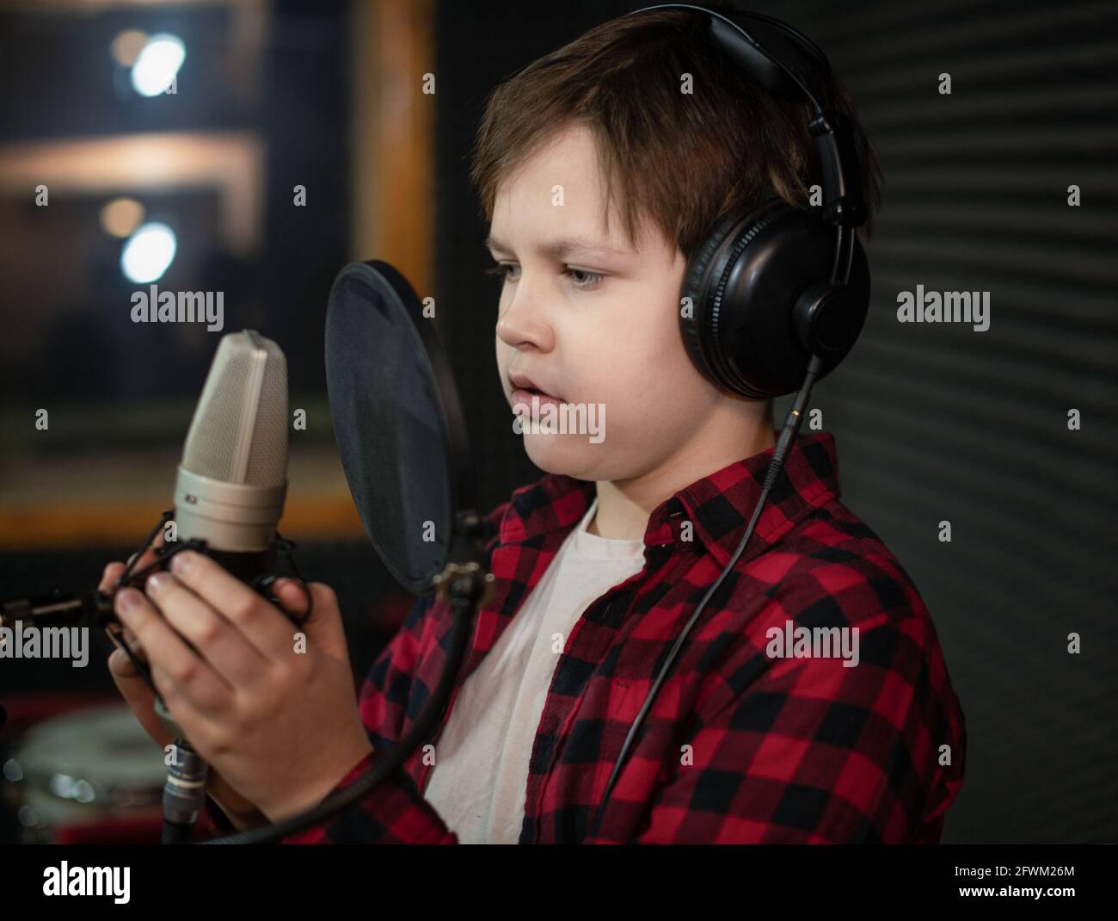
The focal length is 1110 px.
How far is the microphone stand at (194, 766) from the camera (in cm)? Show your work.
Edges: (172, 511), (256, 820)
Physical span ≈ 21.3 cm
Apparent span = √((256 - 172)² + (820 - 511)²) = 320 px
Distance = focal length × physical span / apparent span = 1110 × 21.3 / 320 = 73.9 cm
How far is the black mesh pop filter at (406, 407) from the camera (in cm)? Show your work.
Edges: (350, 262), (432, 587)
Physical span ≈ 21.9 cm
Apparent span = √((432 - 350)² + (587 - 262)²) = 335 px
Distance = focal length × physical span / apparent span = 1110 × 21.9 / 335 = 72.6 cm
